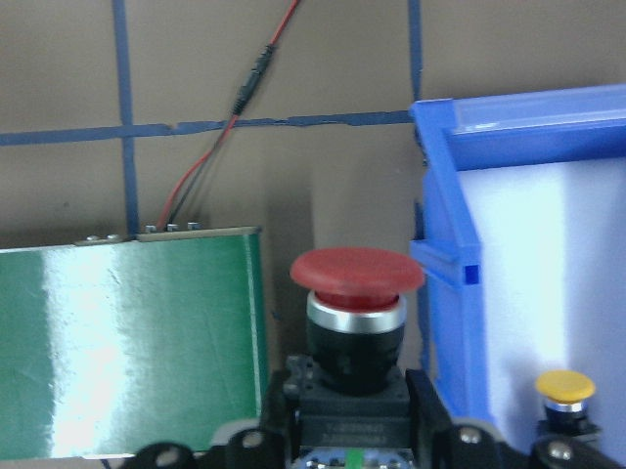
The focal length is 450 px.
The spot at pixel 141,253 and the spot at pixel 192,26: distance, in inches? 7 inches
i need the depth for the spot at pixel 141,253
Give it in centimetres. 31 centimetres
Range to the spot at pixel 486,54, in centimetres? 37 centimetres
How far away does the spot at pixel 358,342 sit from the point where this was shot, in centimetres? 14 centimetres
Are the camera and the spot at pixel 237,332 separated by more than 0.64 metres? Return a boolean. False
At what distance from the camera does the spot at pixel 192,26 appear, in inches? 14 inches
